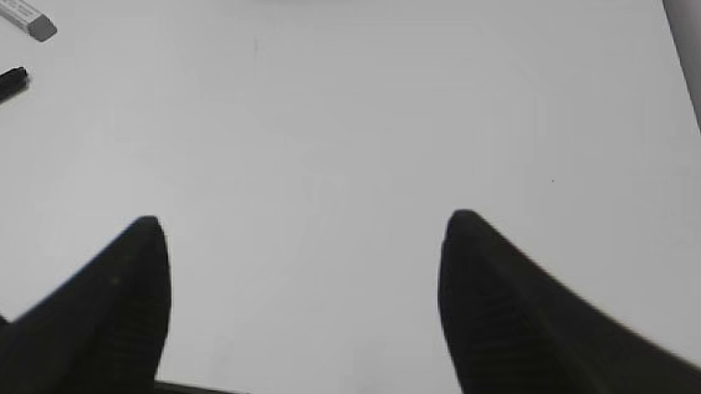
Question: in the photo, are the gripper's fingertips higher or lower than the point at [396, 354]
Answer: Higher

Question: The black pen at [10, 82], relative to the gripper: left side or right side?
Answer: Left

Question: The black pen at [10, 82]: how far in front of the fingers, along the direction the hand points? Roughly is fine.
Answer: 0.28 metres

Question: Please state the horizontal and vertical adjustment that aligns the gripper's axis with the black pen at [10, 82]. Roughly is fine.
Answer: Left by 0.19 metres and down by 0.06 metres

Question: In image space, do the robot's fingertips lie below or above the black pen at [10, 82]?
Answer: Below

